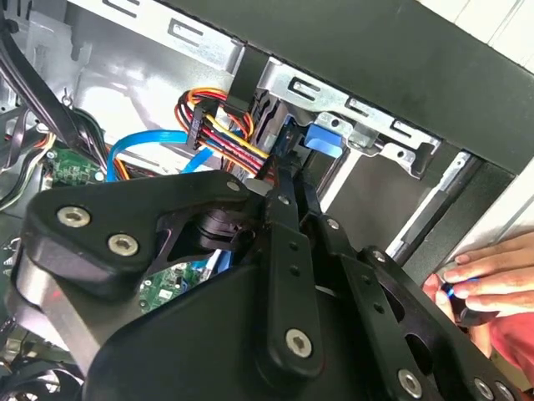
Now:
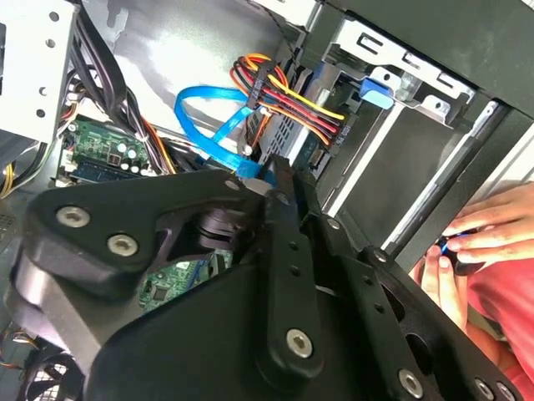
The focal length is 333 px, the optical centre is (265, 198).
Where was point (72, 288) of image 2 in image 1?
on the gripper
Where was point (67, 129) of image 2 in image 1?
[45, 156]
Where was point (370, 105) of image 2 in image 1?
[320, 153]
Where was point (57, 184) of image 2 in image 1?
hidden
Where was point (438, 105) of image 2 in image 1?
[401, 154]
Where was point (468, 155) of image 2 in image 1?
[438, 212]
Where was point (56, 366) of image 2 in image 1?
[27, 394]
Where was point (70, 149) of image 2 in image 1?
[48, 175]
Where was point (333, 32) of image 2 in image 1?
[259, 76]
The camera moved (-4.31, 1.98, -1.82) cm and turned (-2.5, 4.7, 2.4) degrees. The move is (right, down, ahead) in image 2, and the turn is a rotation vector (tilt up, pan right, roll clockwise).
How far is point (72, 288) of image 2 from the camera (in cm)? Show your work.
Match in image 1: it moves with the camera, so can't triangulate
Estimated depth ≈ 6.5 cm
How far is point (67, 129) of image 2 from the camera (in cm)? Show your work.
Match in image 1: (45, 156)
Lens distortion: small
Without the rotation = (45, 156) rotated by (2.5, -4.7, -2.4) degrees = (0, 149)
Disparity in x = 0 − 67 = -67 px
Pixels from centre = 0 − 265 = -265 px
Depth = (focal length × move right − pixels from centre × move ahead) ÷ disparity = (333 × (-4.31) − (-265) × (-1.82)) ÷ (-67) = (-1435.23 − 482.3) ÷ (-67) = -1917.53 ÷ (-67) = 28.6 cm
